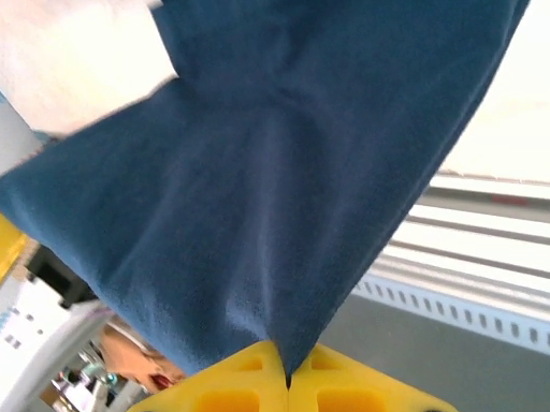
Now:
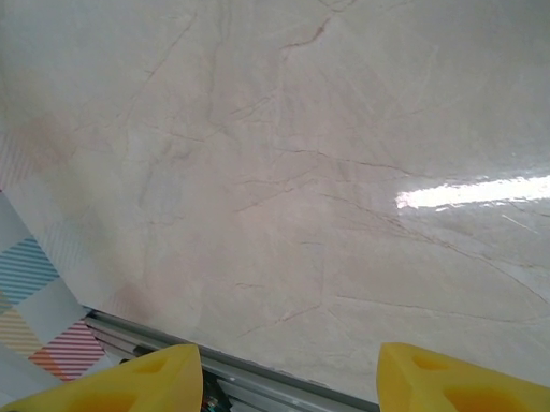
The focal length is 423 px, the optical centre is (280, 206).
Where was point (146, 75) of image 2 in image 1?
out of view
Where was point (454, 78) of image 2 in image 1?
out of view
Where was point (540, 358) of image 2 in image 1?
out of view
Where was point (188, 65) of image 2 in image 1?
out of view
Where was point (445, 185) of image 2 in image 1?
out of view
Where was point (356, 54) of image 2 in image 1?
out of view
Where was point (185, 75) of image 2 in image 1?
out of view
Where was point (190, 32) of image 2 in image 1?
out of view
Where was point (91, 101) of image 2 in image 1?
out of view
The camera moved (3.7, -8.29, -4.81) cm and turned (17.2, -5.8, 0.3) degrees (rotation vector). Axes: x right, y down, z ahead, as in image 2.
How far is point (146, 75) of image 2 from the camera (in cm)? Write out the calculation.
In image 1: out of view, so can't triangulate
Depth by eye: about 25.9 cm
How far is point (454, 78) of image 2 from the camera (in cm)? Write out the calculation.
In image 1: out of view, so can't triangulate
Depth by eye: about 14.7 cm
